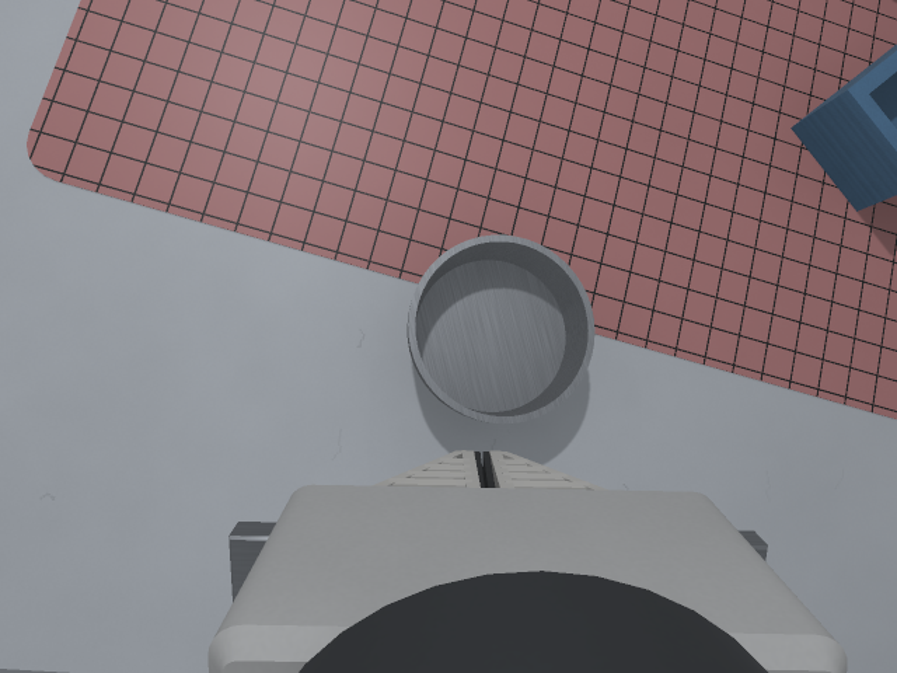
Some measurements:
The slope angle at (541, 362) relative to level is 0°.
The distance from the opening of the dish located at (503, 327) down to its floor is 2 cm.
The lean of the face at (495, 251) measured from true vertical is 5°.
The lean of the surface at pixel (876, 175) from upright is 0°.
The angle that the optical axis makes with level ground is 79°.
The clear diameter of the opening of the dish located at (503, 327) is 6 cm.
